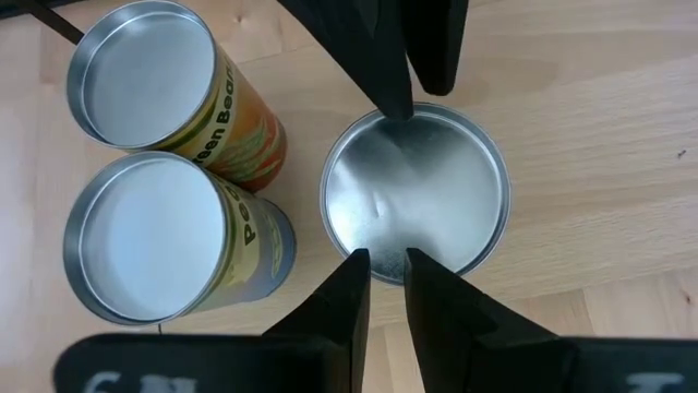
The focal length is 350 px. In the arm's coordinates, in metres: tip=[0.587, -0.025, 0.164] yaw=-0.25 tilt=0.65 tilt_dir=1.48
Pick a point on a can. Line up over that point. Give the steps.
Can: at (416, 191)
Going straight down, the gripper lands at: (386, 267)
Error right in the picture ≈ 0.012 m
Error up in the picture ≈ 0.027 m
Picture right, in the arm's axes = (cos(yaw), sin(yaw)) = (cos(-0.25), sin(-0.25)) = (0.969, -0.247)
Picture up, in the arm's axes = (-sin(yaw), cos(yaw)) = (0.247, 0.969)
Move = error right × picture right + error up × picture up = 0.012 × (0.969, -0.247) + 0.027 × (0.247, 0.969) = (0.018, 0.023) m
Target = tip + move = (0.587, -0.025) + (0.018, 0.023) = (0.605, -0.002) m
Length of the move = √(0.018² + 0.023²) = 0.029 m
Lined up already (within 0.02 m)? 0.029 ≥ 0.02, so no
